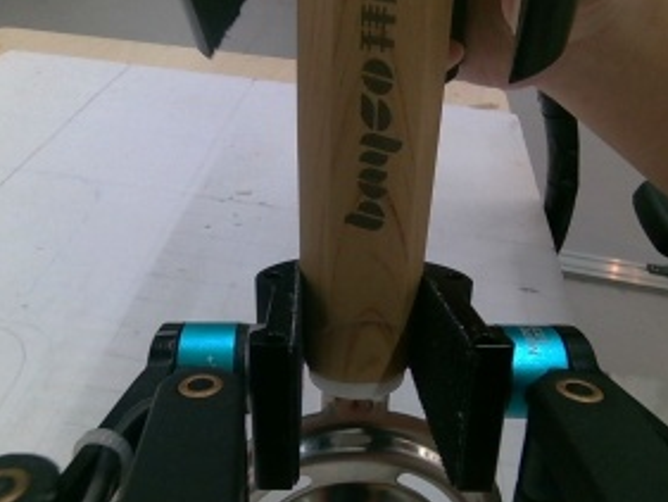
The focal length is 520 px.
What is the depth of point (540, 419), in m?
0.066
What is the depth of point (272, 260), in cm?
31.2
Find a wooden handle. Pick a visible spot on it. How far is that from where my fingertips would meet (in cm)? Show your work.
Where the fingertips would meet: at (353, 315), depth ≈ 11.4 cm
Wooden handle: at (374, 36), depth ≈ 7.1 cm
Forward = object depth - fingertip depth = 7.1 - 11.4 = -4.3 cm
Right of the fingertips ≈ -0.1 cm
Down from the fingertips ≈ -4.1 cm
Distance = √(forward² + right² + down²) = √((-4.3)² + (-0.1)² + (-4.1)²) = 5.9 cm
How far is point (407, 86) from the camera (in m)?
0.073
